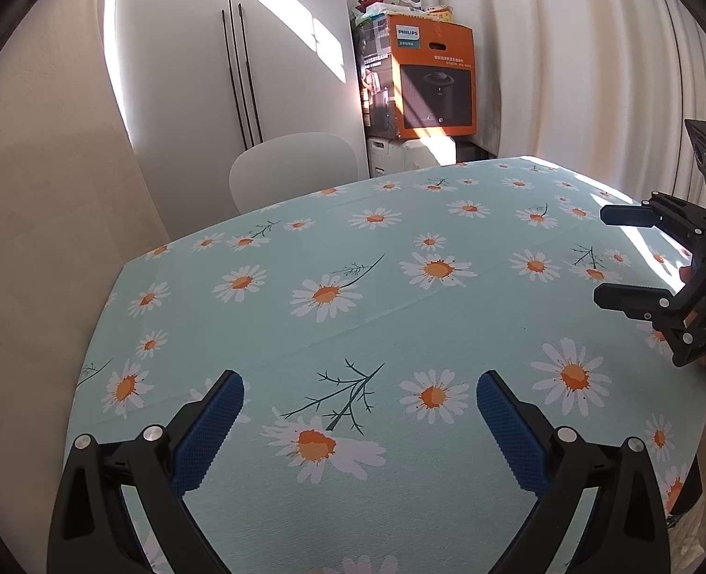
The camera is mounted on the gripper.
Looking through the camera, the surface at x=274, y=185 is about 78.7 centimeters away.
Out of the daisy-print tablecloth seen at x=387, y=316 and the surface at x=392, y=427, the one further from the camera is the daisy-print tablecloth seen at x=387, y=316.
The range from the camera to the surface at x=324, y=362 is 19.3 centimeters.
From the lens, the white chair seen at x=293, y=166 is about 79.3 centimeters away.
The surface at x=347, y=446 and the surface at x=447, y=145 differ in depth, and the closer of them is the surface at x=347, y=446.
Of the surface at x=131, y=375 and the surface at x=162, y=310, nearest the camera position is the surface at x=131, y=375.
